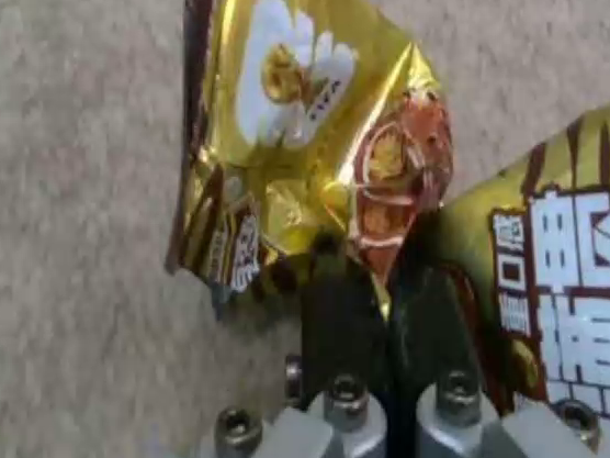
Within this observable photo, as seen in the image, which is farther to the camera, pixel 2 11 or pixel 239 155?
pixel 2 11

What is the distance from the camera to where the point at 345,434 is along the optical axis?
8.9 centimetres

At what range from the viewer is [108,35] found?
15.6 centimetres

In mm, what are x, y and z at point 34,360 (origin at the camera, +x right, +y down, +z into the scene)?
(-60, 22, 119)

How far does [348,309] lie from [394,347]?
1.2 centimetres

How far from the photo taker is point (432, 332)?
105mm

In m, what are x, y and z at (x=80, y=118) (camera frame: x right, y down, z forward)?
(-0.060, -0.022, 0.144)

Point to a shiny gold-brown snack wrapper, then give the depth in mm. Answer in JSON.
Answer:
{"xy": [306, 105], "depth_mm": 115}

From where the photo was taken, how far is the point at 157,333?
0.125m

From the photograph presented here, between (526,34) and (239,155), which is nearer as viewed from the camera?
(239,155)

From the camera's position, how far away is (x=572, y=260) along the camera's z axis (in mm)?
103

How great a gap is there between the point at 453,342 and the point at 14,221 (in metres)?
0.105

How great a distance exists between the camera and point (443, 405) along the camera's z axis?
0.089 metres

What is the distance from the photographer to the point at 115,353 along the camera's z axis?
4.81 inches

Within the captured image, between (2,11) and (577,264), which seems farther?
(2,11)

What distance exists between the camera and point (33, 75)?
147mm

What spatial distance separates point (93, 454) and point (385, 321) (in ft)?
0.216

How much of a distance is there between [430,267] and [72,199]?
3.51 inches
